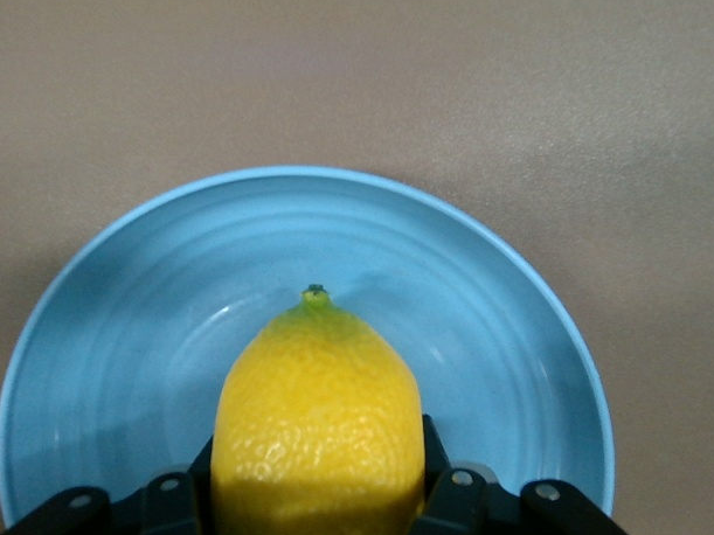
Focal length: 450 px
<question>Estimate the distance between the camera and the yellow lemon at (318, 430). A rough figure will do. Tell me briefly.</question>
<answer>Estimated at 103 mm.</answer>
<question>Next, the distance between the spot at pixel (157, 374) and the blue plate at (122, 337). A rough figure will do. Answer in a sentence.</question>
<answer>It comes to 18 mm.</answer>
<question>Given 200 mm, is the blue plate at (122, 337) nearer the camera than that? (Y/N)</question>
<answer>Y</answer>
<question>Roughly how far is the spot at pixel (184, 528) from the spot at pixel (691, 214) in the actual scene? A rough figure will do. Tell me briefly.</question>
<answer>Looks like 179 mm.</answer>
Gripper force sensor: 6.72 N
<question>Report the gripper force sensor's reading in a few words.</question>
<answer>6.72 N</answer>
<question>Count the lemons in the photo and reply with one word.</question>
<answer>One</answer>
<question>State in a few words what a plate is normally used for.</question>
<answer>Holding or serving food</answer>
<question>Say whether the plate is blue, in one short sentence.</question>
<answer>Yes, the plate is blue.</answer>
